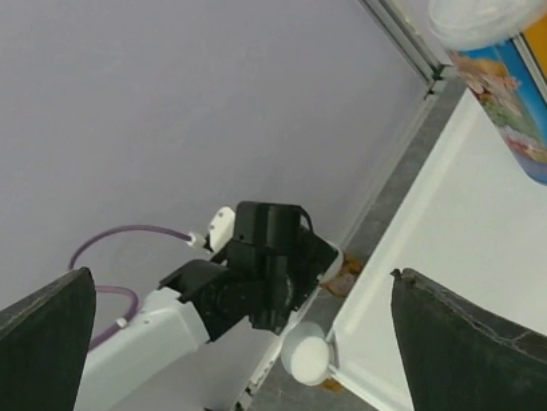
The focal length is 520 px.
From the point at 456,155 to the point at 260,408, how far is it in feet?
1.88

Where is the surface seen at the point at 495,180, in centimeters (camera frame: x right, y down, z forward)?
(15.4, -1.7, 37.0)

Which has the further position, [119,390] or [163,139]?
[163,139]

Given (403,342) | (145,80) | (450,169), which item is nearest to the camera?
(403,342)

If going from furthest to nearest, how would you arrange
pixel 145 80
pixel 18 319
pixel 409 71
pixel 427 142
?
1. pixel 409 71
2. pixel 427 142
3. pixel 145 80
4. pixel 18 319

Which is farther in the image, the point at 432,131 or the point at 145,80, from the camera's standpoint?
the point at 432,131

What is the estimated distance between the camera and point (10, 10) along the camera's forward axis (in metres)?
0.61

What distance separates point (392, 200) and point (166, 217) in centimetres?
36.0

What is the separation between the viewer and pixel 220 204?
816mm

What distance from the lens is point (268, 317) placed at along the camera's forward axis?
0.56 metres

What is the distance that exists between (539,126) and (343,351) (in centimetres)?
19.3

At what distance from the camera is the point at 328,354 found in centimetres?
37.6

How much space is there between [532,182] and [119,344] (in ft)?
1.12

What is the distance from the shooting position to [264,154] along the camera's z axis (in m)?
0.84

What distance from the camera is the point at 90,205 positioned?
0.71 m

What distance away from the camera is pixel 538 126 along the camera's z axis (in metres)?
0.29

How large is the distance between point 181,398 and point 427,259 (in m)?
0.64

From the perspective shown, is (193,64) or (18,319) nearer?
(18,319)

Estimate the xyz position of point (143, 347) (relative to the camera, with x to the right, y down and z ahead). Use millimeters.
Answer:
(-114, 124, 449)

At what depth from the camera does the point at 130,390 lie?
0.45m

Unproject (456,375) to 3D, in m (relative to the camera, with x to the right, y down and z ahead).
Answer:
(0.036, 0.033, 0.102)

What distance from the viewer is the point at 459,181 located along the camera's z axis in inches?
15.20

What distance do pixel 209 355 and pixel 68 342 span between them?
78.7cm
